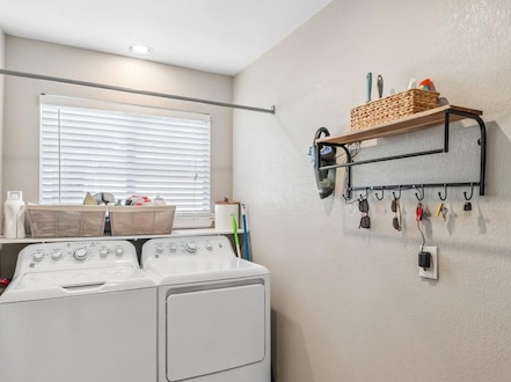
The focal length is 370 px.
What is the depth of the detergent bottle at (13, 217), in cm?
219.9
